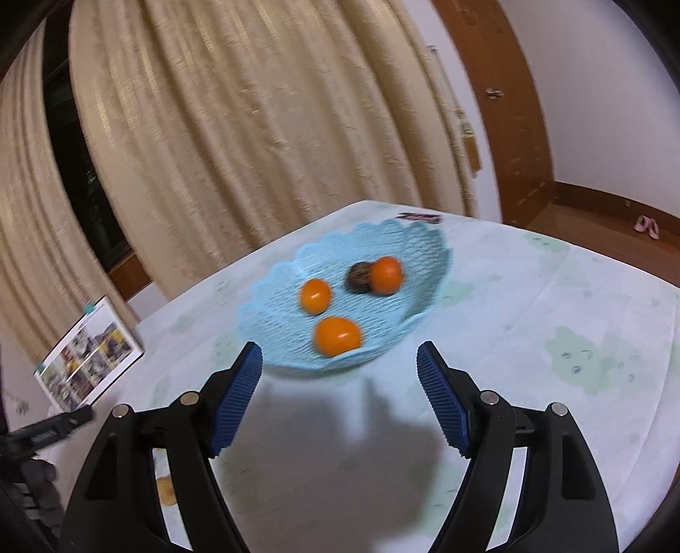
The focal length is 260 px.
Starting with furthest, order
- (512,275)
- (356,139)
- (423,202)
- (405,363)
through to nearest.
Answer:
(423,202)
(356,139)
(512,275)
(405,363)

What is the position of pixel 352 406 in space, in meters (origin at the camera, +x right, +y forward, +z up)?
(0.012, 0.179, -0.096)

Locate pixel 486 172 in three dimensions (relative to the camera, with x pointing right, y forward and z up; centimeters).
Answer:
(80.8, 116.0, 57.2)

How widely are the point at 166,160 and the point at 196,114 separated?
13.9cm

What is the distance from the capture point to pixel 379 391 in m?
0.182

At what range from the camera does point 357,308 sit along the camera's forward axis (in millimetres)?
274

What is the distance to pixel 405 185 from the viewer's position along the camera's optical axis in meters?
0.844

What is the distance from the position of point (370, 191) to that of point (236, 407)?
32.45 inches

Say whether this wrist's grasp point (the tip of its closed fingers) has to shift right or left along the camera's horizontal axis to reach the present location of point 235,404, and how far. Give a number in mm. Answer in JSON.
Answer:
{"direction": "left", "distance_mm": 37}

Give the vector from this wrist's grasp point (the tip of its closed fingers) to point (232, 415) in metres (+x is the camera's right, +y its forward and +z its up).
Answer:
(-0.037, -0.053, -0.010)

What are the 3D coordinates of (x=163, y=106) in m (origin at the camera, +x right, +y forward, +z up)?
(-0.508, 0.512, 0.505)

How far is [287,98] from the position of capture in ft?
2.193

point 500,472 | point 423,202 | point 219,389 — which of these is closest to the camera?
point 500,472

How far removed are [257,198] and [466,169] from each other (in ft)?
2.524

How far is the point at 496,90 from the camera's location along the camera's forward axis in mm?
998

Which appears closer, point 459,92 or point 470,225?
point 470,225

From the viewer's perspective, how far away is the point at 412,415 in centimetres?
15.5

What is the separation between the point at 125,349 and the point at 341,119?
821 millimetres

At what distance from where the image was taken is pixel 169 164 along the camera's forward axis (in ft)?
1.693

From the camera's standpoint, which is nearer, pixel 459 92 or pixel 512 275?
pixel 512 275

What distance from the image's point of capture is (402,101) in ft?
2.416

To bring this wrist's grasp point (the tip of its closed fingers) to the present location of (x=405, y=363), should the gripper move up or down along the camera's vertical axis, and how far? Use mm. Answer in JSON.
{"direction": "down", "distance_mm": 30}

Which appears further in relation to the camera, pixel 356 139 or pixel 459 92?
pixel 459 92

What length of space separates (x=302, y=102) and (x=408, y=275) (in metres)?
0.720

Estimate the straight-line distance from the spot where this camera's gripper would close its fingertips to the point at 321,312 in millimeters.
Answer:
158

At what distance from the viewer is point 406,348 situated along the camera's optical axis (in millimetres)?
207

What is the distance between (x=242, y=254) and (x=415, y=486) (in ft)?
2.599
